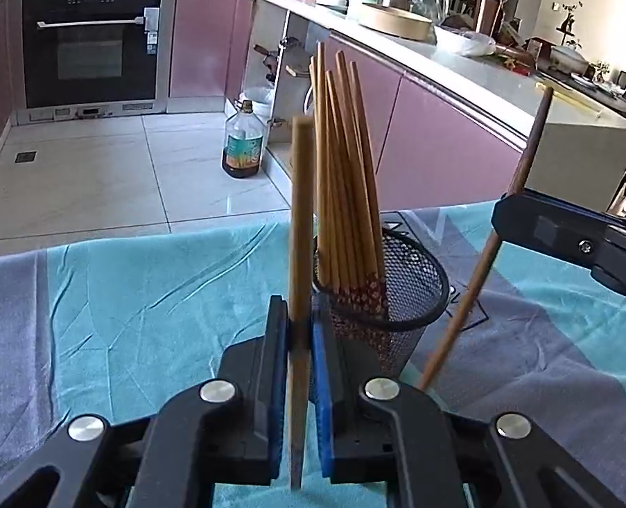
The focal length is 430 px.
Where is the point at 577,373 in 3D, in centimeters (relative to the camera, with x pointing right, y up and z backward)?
(24.5, -12.0, -33.2)

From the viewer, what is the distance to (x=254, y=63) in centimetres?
195.5

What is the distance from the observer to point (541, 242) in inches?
6.66

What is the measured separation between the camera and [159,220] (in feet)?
5.08

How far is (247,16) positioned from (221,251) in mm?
1988

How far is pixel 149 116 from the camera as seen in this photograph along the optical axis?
2.21 meters

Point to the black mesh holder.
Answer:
(411, 284)

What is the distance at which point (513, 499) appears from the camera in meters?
0.06

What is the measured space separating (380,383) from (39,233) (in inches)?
63.46

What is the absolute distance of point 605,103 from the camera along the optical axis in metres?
1.58

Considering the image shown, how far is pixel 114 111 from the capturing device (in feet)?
6.89

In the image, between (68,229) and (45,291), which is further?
(68,229)

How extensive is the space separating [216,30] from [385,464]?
2.41m

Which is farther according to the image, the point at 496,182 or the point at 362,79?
the point at 362,79

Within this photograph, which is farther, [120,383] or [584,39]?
[584,39]

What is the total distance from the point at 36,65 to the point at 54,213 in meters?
0.96

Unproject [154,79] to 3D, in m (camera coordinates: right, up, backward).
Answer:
(-0.875, 0.949, -2.097)

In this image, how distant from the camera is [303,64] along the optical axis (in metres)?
1.64
